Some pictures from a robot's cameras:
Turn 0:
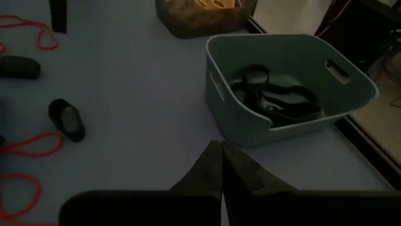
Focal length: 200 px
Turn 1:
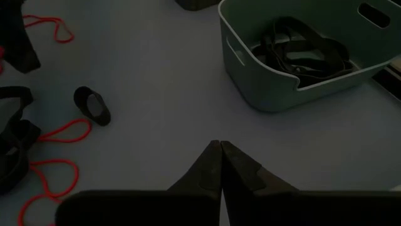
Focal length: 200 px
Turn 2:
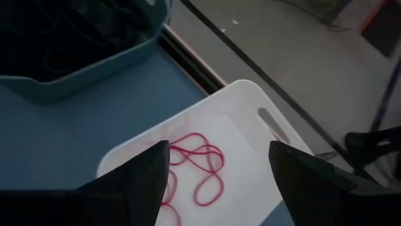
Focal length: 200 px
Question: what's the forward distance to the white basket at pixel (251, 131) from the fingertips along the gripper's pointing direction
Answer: The forward distance from the fingertips along the tool axis to the white basket at pixel (251, 131) is 15.9 cm.

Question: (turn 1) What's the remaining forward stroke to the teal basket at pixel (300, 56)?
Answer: In the gripper's forward direction, the gap from the tips to the teal basket at pixel (300, 56) measures 21.5 cm.

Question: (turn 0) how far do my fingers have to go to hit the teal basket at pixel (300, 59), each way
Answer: The move that takes the tool tip to the teal basket at pixel (300, 59), in its own frame, is 15.5 cm to the right, 2.1 cm up and 25.5 cm forward.

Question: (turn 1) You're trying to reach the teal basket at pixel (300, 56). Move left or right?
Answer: Horizontally, the teal basket at pixel (300, 56) is offset from the gripper to the right.

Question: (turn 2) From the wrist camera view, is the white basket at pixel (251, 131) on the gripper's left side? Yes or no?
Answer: no

